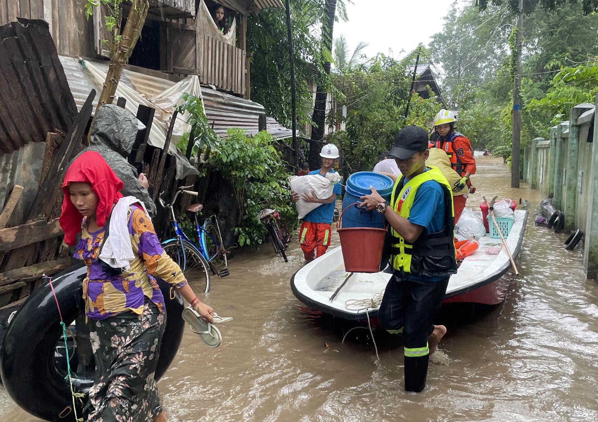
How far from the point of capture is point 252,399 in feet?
13.3

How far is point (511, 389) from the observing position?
4228 millimetres

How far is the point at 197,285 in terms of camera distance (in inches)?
281

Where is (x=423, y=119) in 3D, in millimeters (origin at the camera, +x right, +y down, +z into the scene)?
(4255, -3143, 18087)

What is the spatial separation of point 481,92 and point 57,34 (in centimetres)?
2717

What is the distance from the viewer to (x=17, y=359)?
307cm

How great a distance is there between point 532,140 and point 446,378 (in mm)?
21291

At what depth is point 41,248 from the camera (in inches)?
192

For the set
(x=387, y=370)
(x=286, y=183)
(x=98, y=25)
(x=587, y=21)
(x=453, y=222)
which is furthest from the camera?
(x=587, y=21)

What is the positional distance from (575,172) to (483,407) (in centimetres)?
845

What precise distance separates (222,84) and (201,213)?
12.6 ft

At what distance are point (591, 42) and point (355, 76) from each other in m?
14.5

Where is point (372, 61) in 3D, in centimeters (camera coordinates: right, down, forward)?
(252, -515, 1820)

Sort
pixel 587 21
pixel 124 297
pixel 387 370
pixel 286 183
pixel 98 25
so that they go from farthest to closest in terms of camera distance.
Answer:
pixel 587 21 → pixel 286 183 → pixel 98 25 → pixel 387 370 → pixel 124 297

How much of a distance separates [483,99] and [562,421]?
3589cm

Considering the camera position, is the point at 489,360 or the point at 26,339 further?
the point at 489,360

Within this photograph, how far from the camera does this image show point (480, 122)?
100ft

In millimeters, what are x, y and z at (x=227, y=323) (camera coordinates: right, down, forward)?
(-812, 1280, 5895)

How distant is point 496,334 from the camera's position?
5558mm

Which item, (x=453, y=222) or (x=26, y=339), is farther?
(x=453, y=222)

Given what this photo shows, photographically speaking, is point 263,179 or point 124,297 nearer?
point 124,297

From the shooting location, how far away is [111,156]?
14.7ft

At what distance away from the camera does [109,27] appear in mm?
5692
